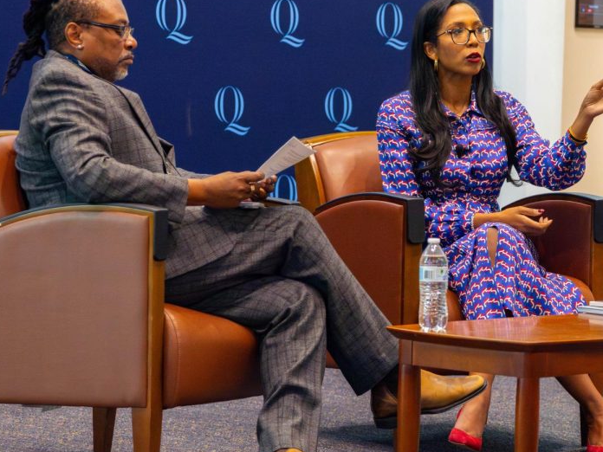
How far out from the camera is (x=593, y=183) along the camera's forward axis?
407 inches

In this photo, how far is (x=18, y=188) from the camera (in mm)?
5998

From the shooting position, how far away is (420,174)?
23.1 feet

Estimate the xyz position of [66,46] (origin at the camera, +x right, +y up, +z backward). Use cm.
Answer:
(-56, 43, -594)

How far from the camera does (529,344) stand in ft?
15.4

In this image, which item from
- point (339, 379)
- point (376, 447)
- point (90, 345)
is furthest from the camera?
point (339, 379)

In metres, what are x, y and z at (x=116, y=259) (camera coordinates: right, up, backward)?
(-0.40, -0.07, -5.39)

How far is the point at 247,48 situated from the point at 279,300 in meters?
3.50

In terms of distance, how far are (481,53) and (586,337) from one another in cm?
235

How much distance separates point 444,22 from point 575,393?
1294 mm

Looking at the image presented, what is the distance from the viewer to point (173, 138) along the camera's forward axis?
8.90 m

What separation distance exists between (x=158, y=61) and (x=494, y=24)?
5.69 ft

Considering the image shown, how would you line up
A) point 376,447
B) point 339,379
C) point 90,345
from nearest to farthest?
point 90,345, point 376,447, point 339,379

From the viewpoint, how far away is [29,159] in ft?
19.3

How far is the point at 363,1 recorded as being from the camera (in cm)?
947

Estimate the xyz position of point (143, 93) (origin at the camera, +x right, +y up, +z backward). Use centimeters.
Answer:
(-56, 47, -879)

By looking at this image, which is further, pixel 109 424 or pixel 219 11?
pixel 219 11

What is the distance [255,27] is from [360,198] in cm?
251

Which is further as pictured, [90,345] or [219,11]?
[219,11]

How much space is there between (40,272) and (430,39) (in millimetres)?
1985

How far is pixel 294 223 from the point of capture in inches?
229

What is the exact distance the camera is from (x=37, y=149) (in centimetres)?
581

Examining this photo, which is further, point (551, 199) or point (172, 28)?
point (172, 28)
